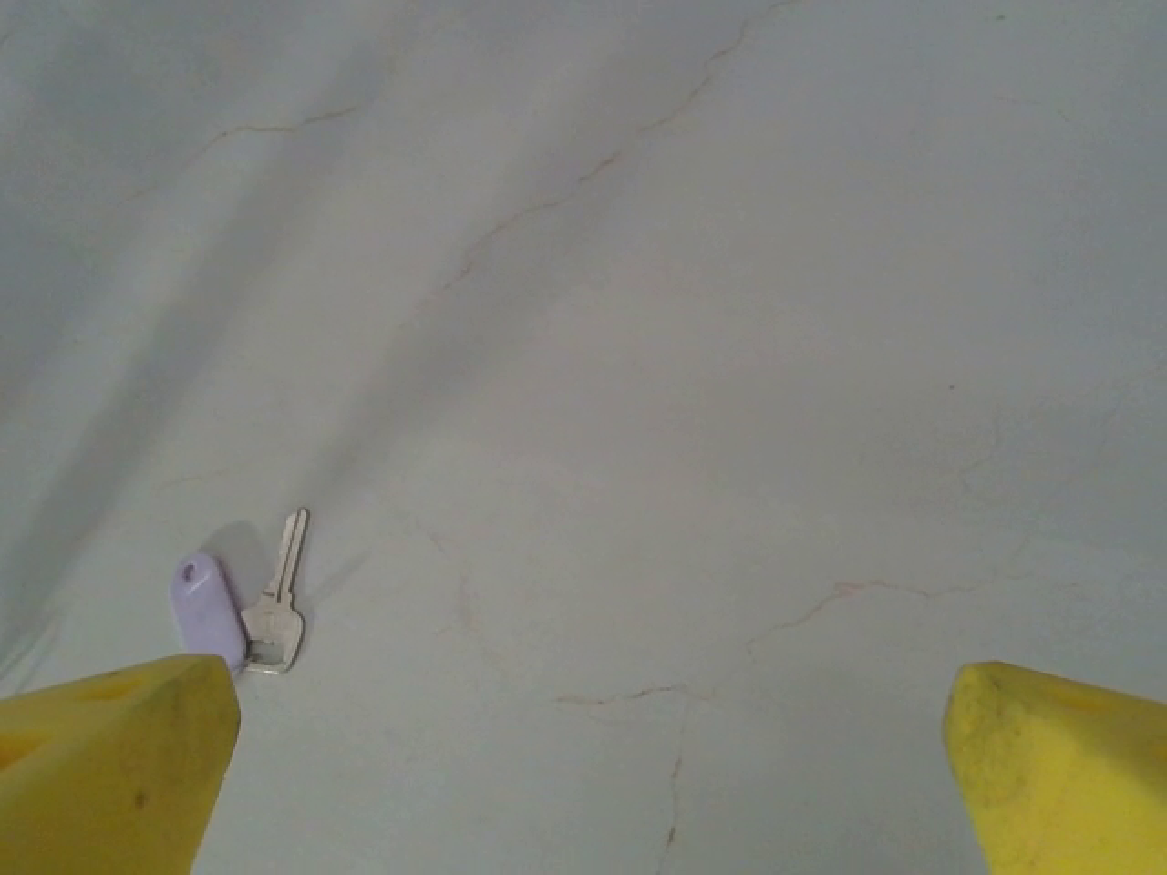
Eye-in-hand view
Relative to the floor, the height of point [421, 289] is 0 cm.
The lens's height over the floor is 20 cm.
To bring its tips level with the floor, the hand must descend 10 cm.
